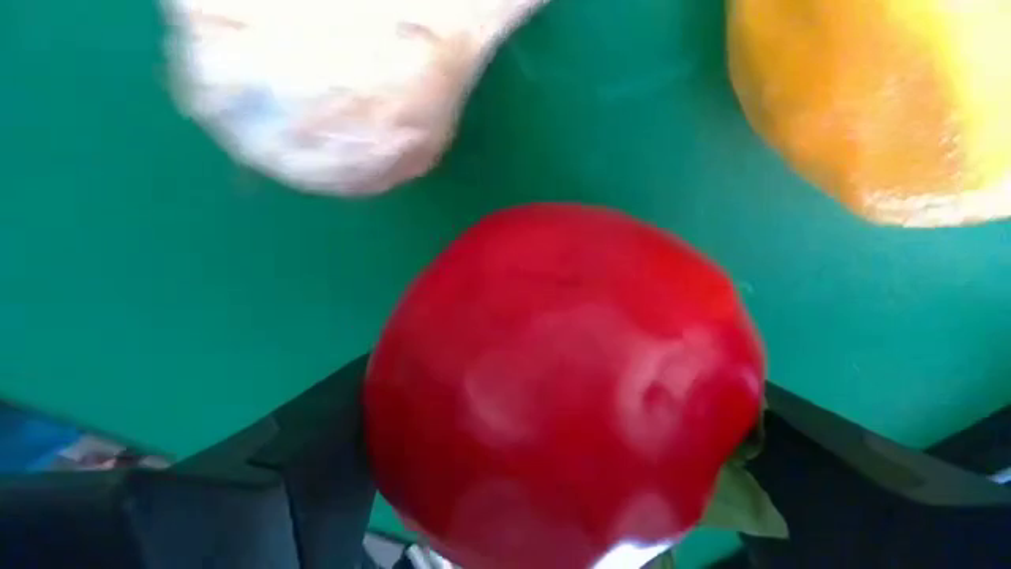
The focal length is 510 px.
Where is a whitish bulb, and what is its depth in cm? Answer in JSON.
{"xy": [324, 86], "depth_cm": 6.9}
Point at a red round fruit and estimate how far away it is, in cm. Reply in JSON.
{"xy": [564, 376], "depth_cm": 7.1}
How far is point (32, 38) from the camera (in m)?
0.100
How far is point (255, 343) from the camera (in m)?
0.146
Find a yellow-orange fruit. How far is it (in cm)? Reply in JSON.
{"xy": [869, 95], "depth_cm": 6.9}
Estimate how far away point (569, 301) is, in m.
0.073
